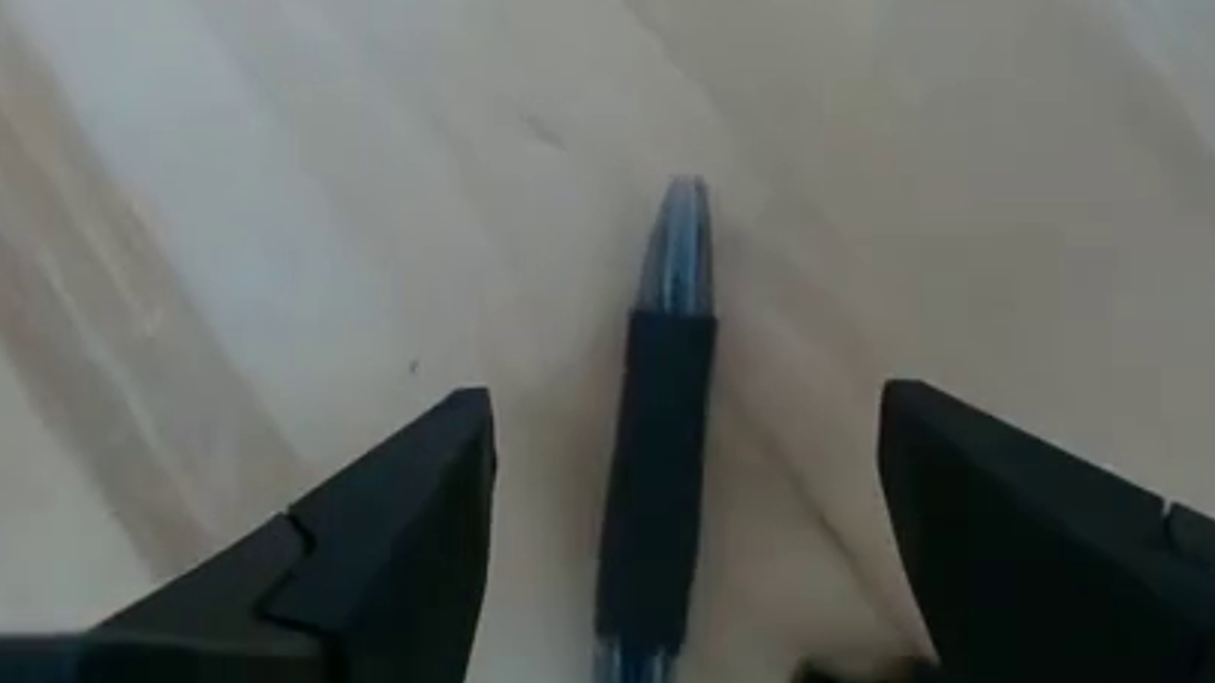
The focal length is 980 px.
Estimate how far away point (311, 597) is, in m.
0.062
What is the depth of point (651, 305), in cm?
11.6
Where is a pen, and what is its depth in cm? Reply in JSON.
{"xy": [660, 416], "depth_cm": 11.4}
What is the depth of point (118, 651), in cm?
3.8
